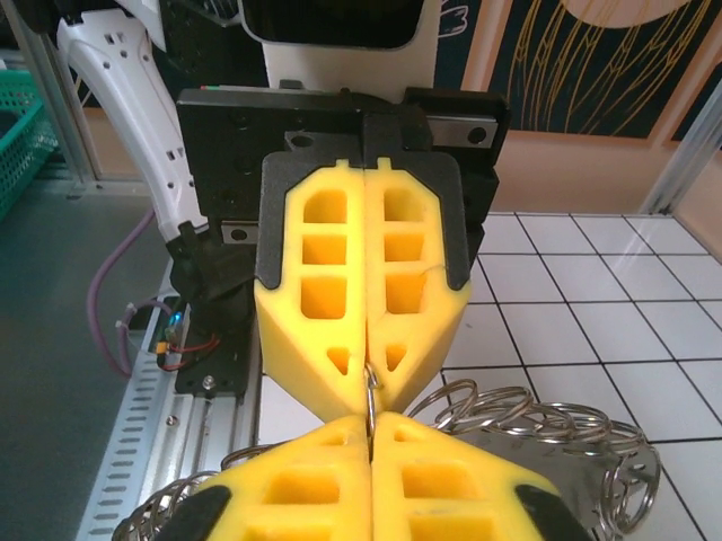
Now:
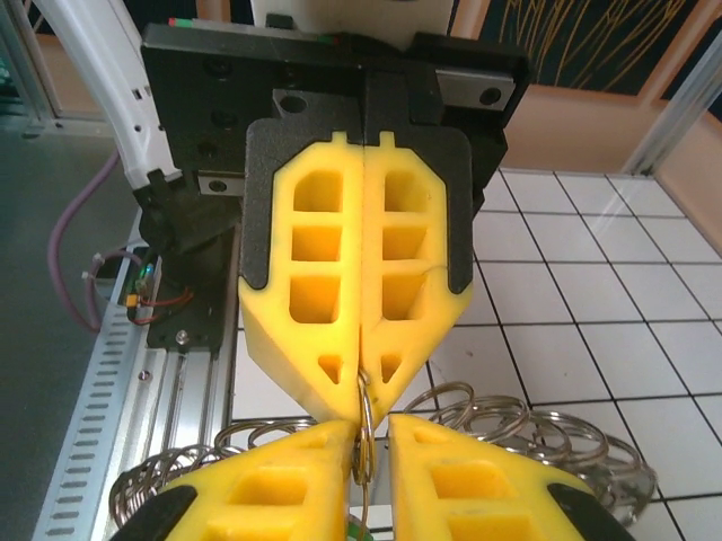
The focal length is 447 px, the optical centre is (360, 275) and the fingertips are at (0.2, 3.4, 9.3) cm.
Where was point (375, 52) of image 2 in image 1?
[371, 101]
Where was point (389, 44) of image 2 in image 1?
[385, 99]
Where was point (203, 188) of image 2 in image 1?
[226, 238]
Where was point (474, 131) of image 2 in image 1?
[467, 168]
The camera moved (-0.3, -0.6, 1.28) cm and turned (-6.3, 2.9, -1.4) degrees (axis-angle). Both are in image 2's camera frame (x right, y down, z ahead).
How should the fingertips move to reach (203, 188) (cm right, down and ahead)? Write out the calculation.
Same point in image 1: (226, 238)
Lens distortion: small
Without the rotation = (226, 238) rotated by (6.3, -2.9, 1.4) degrees = (200, 183)
Shift in y = 183 - 188 = -5 px, too small to triangulate
Depth ≈ 14.8 cm
Right of the camera = (x - centre x) · depth / focal length = (203 - 360) · 14.8 / 447 = -5.2 cm
Down from the camera = (y - centre y) · depth / focal length = (188 - 275) · 14.8 / 447 = -2.9 cm
From the fingertips = (right, down, depth) - fingertips = (-5.2, -2.9, 14.8) - (0.2, 3.4, 9.3) = (-5.4, -6.3, 5.5) cm
Between the fingers? no
